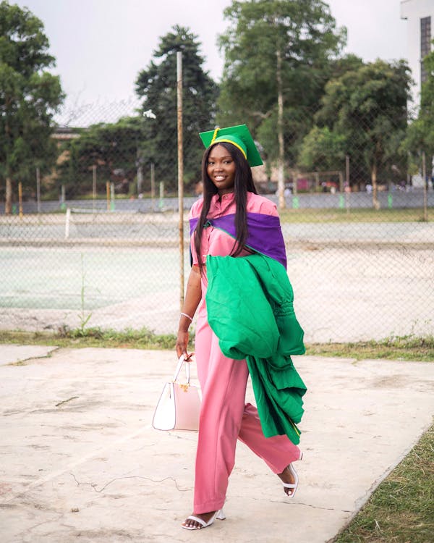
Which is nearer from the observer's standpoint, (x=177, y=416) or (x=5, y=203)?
(x=177, y=416)

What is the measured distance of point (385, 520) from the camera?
3256 mm

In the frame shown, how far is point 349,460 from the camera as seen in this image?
4.08 meters

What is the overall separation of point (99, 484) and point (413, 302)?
7372 mm

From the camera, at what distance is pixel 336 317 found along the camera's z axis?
9.45m

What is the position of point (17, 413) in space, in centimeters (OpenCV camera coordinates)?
(-132, 94, 505)

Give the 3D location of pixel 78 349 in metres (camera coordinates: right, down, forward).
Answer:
(-1.35, 0.76, 7.38)

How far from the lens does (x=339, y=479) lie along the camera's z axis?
379 cm

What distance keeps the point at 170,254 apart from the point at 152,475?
53.5ft

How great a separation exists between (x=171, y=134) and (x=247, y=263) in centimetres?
578

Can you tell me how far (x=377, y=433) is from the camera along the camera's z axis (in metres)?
4.53

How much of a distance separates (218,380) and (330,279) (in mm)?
10311

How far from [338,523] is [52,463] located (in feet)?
5.36

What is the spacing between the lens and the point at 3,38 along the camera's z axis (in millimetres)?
9977

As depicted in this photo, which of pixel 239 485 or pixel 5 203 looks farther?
pixel 5 203

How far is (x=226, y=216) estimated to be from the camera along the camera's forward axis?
3.34m

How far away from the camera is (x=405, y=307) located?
9.95 metres

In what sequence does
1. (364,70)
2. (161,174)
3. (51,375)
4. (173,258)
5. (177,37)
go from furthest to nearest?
(177,37) → (364,70) → (173,258) → (161,174) → (51,375)

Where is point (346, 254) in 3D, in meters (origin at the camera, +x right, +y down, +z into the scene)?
(3.09, -0.41, 18.17)

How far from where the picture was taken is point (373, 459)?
13.4 ft

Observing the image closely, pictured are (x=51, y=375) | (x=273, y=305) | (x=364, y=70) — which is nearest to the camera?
(x=273, y=305)

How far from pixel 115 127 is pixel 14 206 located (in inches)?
95.8

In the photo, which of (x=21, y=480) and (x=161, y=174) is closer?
(x=21, y=480)
